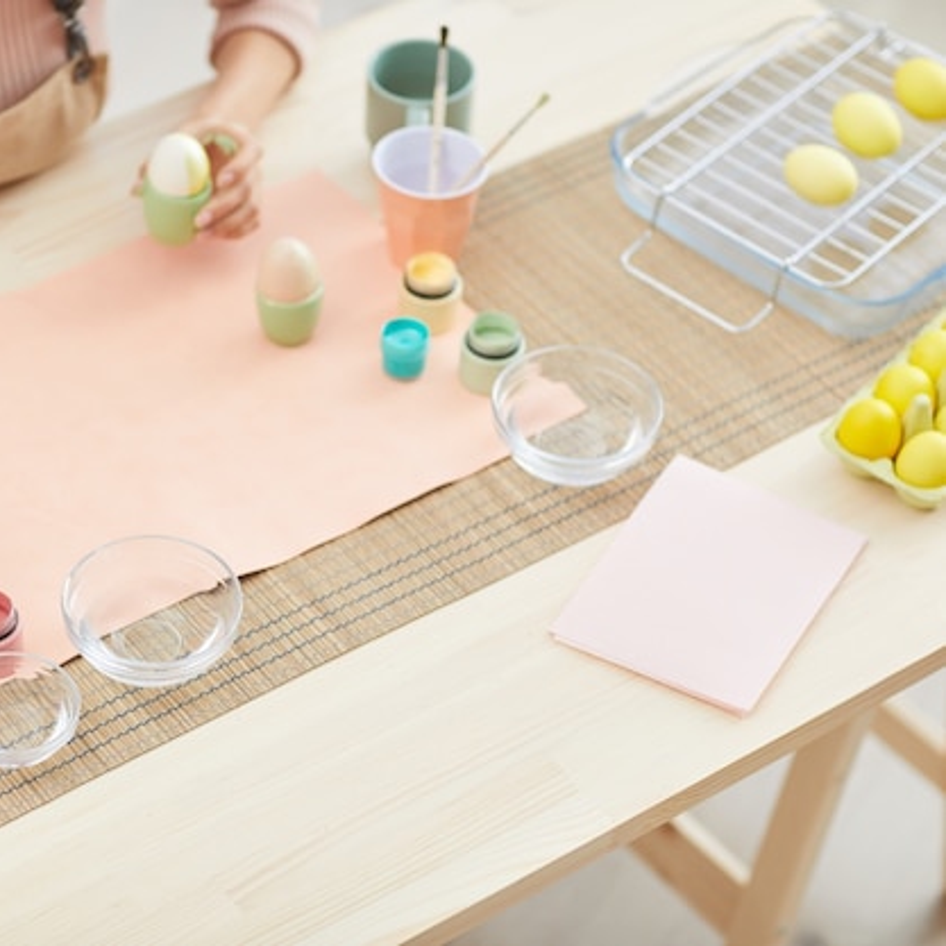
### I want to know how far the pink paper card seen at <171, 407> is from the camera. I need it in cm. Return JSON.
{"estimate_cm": 185.9}

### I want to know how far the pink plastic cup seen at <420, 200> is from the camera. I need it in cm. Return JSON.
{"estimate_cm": 190.2}

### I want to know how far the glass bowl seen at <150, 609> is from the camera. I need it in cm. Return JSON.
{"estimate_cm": 173.6}

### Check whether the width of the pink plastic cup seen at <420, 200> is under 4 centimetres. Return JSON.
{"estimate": false}

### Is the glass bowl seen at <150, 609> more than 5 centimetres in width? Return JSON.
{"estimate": true}

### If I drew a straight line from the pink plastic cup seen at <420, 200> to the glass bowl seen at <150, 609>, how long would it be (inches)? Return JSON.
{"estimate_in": 13.4}

